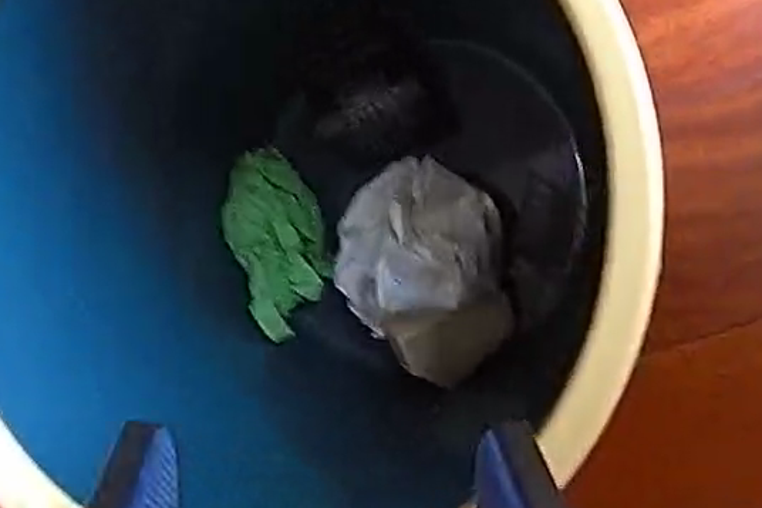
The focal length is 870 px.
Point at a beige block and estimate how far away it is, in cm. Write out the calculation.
Pixel: (448, 340)
Opposite edges: (398, 359), (512, 328)
Size in the image = √((512 − 398)² + (359 − 328)²) = 118 px
Real size ≈ 5.6 cm
Depth = focal length × real size / size in the image = 870 × 5.6 / 118 = 41.3 cm
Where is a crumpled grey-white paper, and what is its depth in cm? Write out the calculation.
Pixel: (412, 241)
Opposite edges: (365, 327), (497, 207)
Size in the image = √((497 − 365)² + (327 − 207)²) = 178 px
Real size ≈ 8.4 cm
Depth = focal length × real size / size in the image = 870 × 8.4 / 178 = 41.1 cm
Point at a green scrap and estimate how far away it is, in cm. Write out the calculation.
Pixel: (270, 234)
Opposite edges: (246, 151), (300, 307)
Size in the image = √((300 − 246)² + (307 − 151)²) = 165 px
Real size ≈ 8.3 cm
Depth = focal length × real size / size in the image = 870 × 8.3 / 165 = 43.8 cm
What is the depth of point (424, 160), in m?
0.41
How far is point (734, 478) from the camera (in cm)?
40.2
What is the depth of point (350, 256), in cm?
41.6
